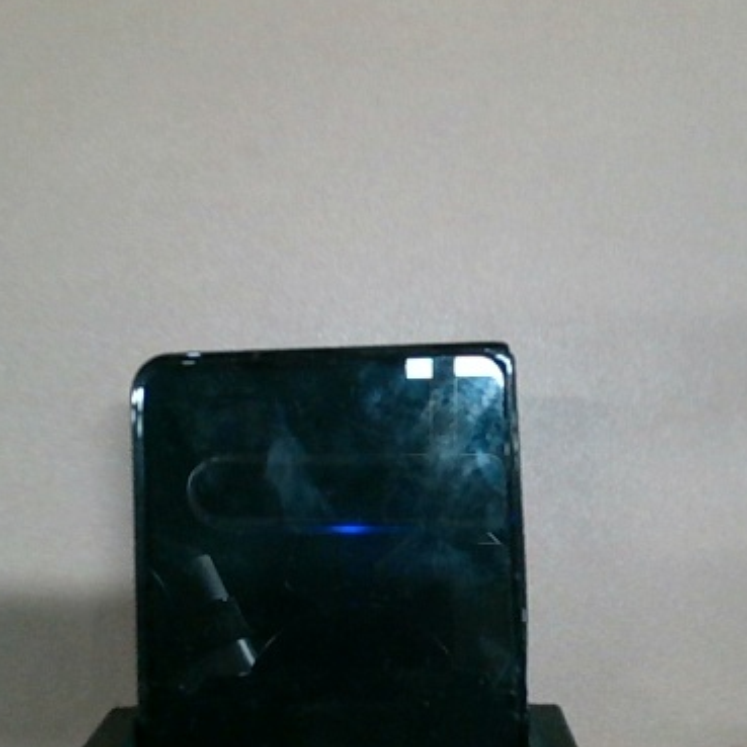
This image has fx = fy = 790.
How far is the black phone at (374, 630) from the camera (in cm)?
14.1
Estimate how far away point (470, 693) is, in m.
0.140
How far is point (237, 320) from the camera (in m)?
0.179
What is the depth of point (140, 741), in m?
0.139
